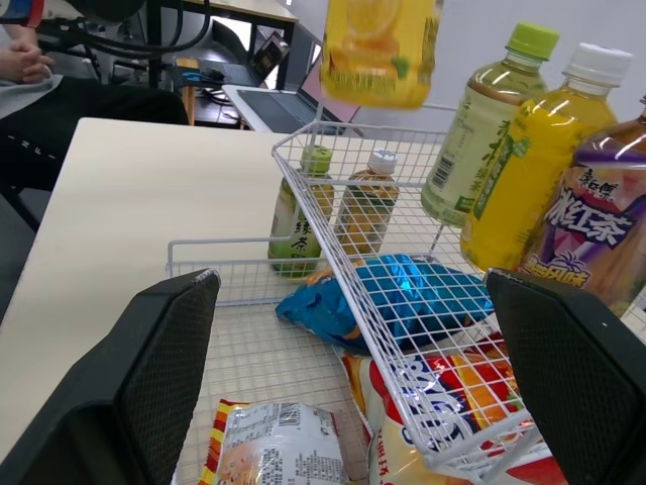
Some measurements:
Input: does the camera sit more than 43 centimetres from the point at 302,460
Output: no
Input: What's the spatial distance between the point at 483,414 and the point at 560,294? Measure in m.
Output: 0.197 metres
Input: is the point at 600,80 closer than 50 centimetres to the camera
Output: yes
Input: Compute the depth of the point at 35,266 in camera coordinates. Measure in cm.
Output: 38.6 centimetres
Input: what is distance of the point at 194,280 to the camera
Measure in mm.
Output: 86 millimetres
